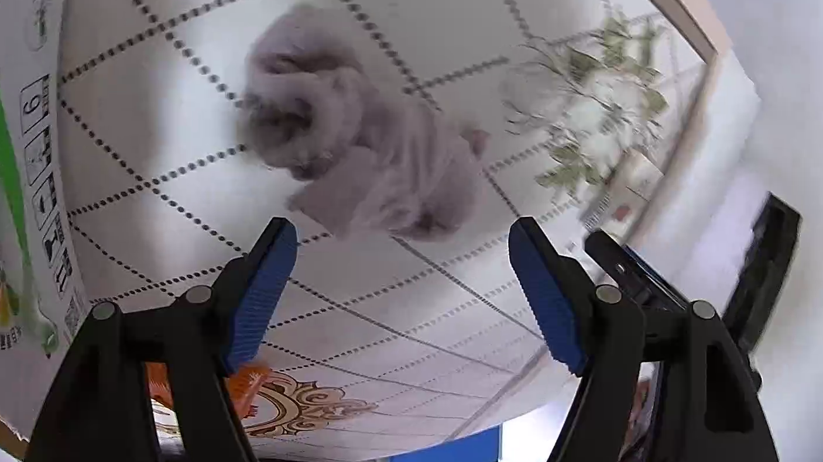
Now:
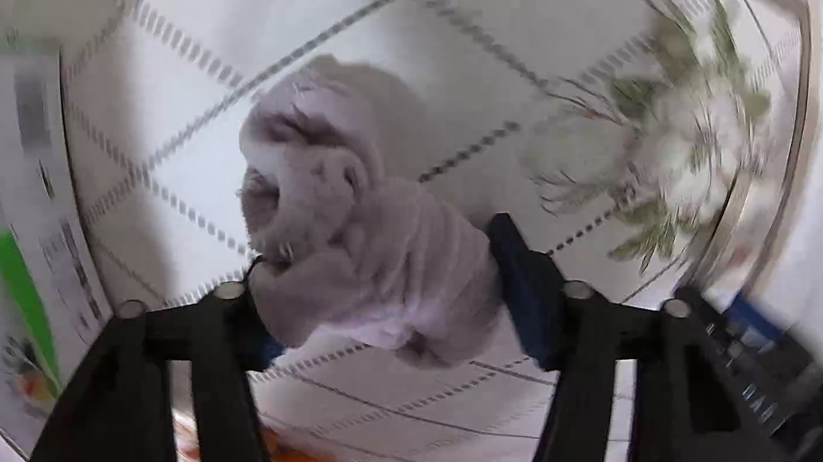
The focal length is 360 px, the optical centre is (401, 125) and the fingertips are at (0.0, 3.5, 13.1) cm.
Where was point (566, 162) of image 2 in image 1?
[529, 97]
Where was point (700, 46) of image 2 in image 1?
[630, 50]
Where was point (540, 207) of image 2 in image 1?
[503, 125]
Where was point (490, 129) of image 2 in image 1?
[489, 58]
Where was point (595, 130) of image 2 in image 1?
[551, 81]
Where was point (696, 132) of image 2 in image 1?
[610, 107]
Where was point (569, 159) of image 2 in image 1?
[531, 95]
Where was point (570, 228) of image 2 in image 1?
[516, 148]
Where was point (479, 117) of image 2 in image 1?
[485, 47]
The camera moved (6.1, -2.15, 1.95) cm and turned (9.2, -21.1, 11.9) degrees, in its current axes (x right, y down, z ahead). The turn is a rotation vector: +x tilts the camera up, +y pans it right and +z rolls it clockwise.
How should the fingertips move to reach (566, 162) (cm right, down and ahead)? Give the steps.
Same point in image 1: (529, 97)
Lens distortion: small
Without the rotation = (529, 97) rotated by (-9.2, 21.1, -11.9) degrees = (703, 108)
Parallax in x = 703 - 566 = 137 px
Pixels from centre = 703 - 401 = 302 px
Depth = (focal length * move right - pixels from centre * move ahead) / parallax = (360 * 6.1 - 302 * 1.95) / 137 = (2196 - 588.9) / 137 = 1607.1 / 137 = 11.7 cm
Right of the camera ≈ 5.8 cm
Down from the camera ≈ 1.3 cm
From the fingertips = (right, down, depth) - fingertips = (5.8, 1.3, 11.7) - (0.0, 3.5, 13.1) = (5.8, -2.2, -1.4) cm
Between the fingers? no
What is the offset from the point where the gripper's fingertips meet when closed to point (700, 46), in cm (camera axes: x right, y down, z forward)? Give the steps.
Same point in image 1: (630, 50)
Lens distortion: too large to triangulate
Estimated depth ≈ 11.5 cm
Right of the camera ≈ 13.2 cm
Down from the camera ≈ -3.5 cm
From the fingertips = (right, down, depth) - fingertips = (13.2, -3.5, 11.5) - (0.0, 3.5, 13.1) = (13.2, -7.0, -1.6) cm
Between the fingers? no
